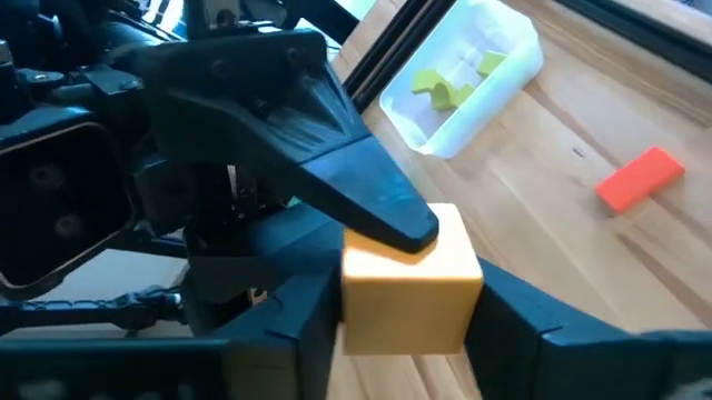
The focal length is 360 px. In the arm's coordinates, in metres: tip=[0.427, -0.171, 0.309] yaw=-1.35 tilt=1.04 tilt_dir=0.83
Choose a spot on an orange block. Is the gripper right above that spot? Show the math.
Orange block: pixel (411, 291)
Going straight down, the gripper lands at: (627, 328)
Gap right in the picture ≈ 0.018 m (as if seen from straight overhead; perspective puts the point's pixel left of the landing spot)
Gap up in the picture ≈ -0.013 m (as if seen from straight overhead; perspective puts the point's pixel above the landing spot)
Picture right, in the arm's axes = (cos(yaw), sin(yaw)) = (cos(-1.35), sin(-1.35)) = (0.219, -0.976)
Picture up, in the arm's axes = (-sin(yaw), cos(yaw)) = (0.976, 0.219)
Move = gap right × picture right + gap up × picture up = 0.018 × (0.219, -0.976) + (-0.013) × (0.976, 0.219) = (-0.009, -0.020) m
New position = tip + move = (0.427, -0.171) + (-0.009, -0.020) = (0.418, -0.191) m
Distance to move = √((-0.009)² + (-0.020)²) = 0.022 m
Lined up (within 0.02 m)? 0.022 ≥ 0.02, so no
